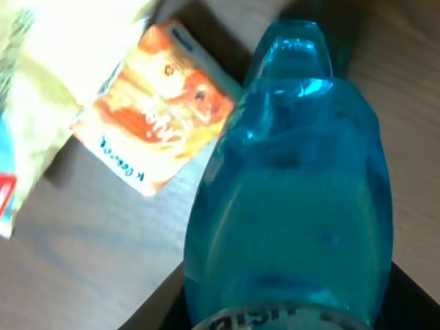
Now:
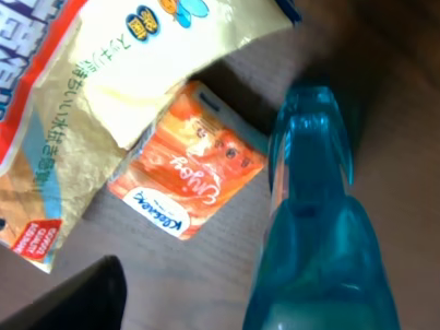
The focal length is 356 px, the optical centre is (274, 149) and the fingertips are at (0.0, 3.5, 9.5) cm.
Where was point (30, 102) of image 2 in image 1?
out of view
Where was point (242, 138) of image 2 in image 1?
[214, 81]
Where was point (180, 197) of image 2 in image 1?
[144, 143]
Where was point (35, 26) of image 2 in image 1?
out of view
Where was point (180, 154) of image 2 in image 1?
[147, 95]
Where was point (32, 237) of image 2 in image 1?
out of view
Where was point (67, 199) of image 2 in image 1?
[21, 152]
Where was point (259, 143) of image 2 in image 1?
[232, 89]
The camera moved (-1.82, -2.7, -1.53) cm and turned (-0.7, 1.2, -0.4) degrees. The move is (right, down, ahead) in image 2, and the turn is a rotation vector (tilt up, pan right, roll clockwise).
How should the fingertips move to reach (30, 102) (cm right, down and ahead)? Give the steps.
Match in image 1: out of view, so can't triangulate
Estimated depth ≈ 14.7 cm
Right of the camera = (x - centre x) · depth / focal length = (30 - 274) · 14.7 / 356 = -10.1 cm
Down from the camera = (y - centre y) · depth / focal length = (102 - 149) · 14.7 / 356 = -1.9 cm
From the fingertips = (right, down, depth) - fingertips = (-10.1, -1.9, 14.7) - (0.0, 3.5, 9.5) = (-10.1, -5.4, 5.2) cm
Would the fingertips close on that exact spot? no
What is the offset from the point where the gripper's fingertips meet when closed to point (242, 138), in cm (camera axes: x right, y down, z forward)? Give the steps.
Match in image 1: (214, 81)
Lens distortion: small
Without the rotation = (214, 81) rotated by (0.7, -1.2, 0.4) degrees = (207, 76)
Shift in y = 76 - 138 = -62 px
Pixels from centre = 76 - 149 = -73 px
Depth = (focal length · move down - pixels from centre · move ahead) / shift = (356 · (-2.7) - (-73) · (-1.53)) / (-62) = (-961.2 - 111.69) / (-62) = -1072.89 / (-62) = 17.3 cm
Right of the camera = (x - centre x) · depth / focal length = (242 - 274) · 17.3 / 356 = -1.6 cm
Down from the camera = (y - centre y) · depth / focal length = (138 - 149) · 17.3 / 356 = -0.5 cm
From the fingertips = (right, down, depth) - fingertips = (-1.6, -0.5, 17.3) - (0.0, 3.5, 9.5) = (-1.6, -4.0, 7.8) cm
Would the fingertips close on that exact spot? no
